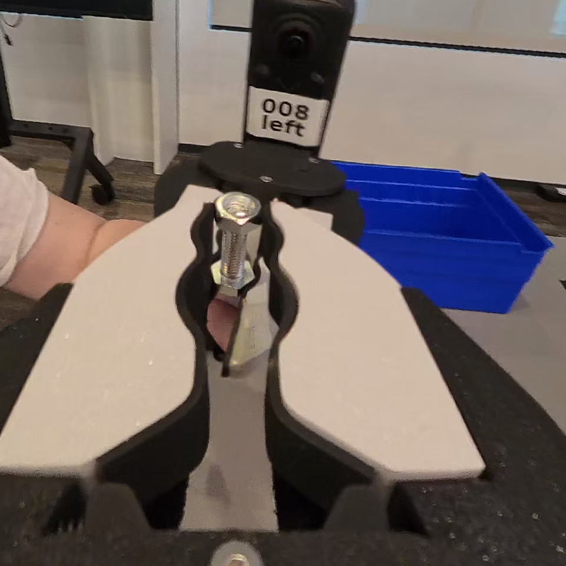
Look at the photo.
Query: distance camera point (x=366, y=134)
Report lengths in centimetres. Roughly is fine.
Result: 290
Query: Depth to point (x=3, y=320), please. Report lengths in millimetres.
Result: 1451
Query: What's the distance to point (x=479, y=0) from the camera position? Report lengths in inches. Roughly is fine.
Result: 100
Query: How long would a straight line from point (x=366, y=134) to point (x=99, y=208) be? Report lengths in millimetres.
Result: 1648
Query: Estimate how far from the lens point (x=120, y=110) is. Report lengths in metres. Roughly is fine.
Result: 2.64
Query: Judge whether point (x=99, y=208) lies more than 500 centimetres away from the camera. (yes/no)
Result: no
